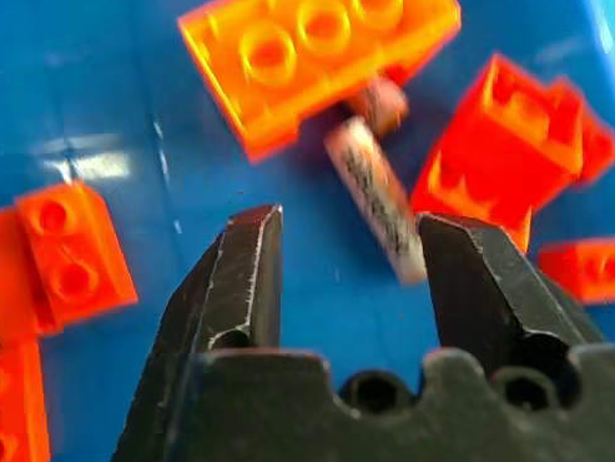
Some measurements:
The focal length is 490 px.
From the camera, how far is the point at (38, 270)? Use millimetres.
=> 119 mm.
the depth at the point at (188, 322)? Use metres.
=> The depth is 0.072 m.
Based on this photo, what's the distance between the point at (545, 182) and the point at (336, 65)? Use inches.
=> Approximately 2.5 in.
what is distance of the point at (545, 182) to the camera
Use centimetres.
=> Roughly 12.8 cm.
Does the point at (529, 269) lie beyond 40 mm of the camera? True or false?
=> True
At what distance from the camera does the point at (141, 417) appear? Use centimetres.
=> That's 6.5 cm.
